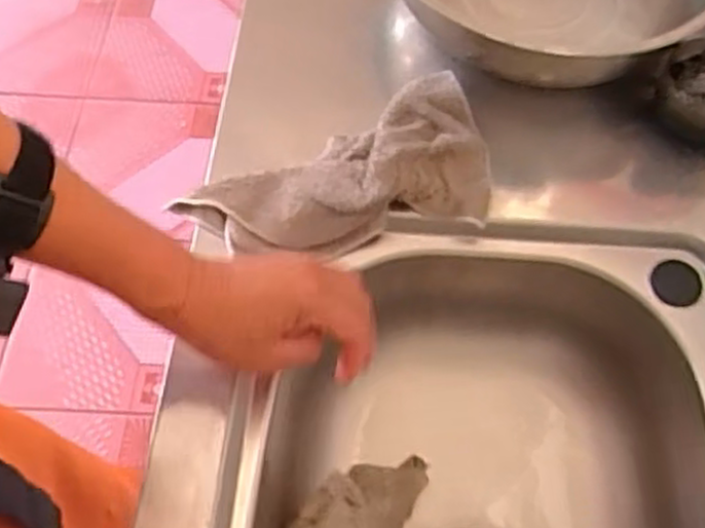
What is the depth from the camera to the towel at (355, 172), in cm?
61.4
